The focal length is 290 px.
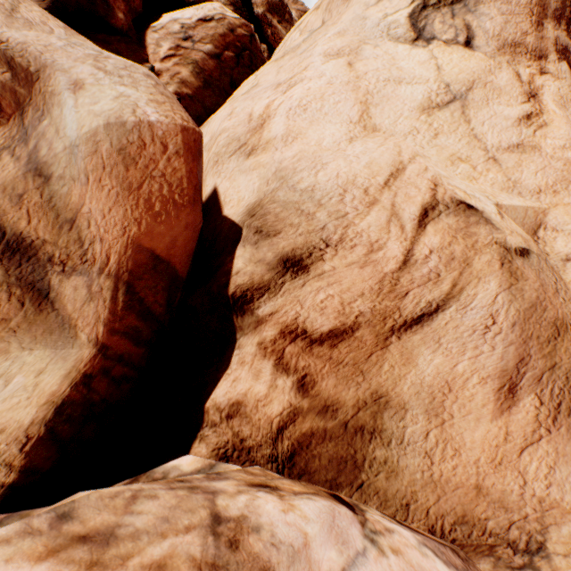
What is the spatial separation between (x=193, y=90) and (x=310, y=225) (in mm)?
5536

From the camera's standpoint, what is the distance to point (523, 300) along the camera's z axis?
341cm

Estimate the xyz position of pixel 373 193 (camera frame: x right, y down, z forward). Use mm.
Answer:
(1212, -1274, 3938)

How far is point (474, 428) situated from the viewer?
10.5 ft

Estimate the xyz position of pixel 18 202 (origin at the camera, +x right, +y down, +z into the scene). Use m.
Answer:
(-3.08, -0.95, 3.29)

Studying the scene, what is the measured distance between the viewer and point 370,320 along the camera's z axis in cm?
350

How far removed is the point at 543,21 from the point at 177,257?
914 cm

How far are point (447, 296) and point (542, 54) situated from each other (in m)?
6.55

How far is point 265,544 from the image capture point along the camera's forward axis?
6.77 ft

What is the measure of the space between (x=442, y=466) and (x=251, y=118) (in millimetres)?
5907

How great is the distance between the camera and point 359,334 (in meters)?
3.46

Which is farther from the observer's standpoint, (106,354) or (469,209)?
(469,209)

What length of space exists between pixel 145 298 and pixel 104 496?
74.4 inches

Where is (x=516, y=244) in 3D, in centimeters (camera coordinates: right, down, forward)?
(303, -53, 375)

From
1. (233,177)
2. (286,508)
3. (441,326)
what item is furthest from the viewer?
(233,177)

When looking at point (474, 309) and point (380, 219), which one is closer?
point (474, 309)

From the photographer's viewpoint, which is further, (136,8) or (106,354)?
(136,8)

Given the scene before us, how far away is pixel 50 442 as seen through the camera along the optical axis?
9.44ft

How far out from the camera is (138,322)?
11.0 ft

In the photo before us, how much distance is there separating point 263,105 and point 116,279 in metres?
4.09

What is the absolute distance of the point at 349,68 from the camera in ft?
17.9

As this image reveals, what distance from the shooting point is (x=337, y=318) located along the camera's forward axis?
3.50 metres

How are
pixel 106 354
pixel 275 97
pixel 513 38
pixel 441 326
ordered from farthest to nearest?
pixel 513 38 → pixel 275 97 → pixel 441 326 → pixel 106 354
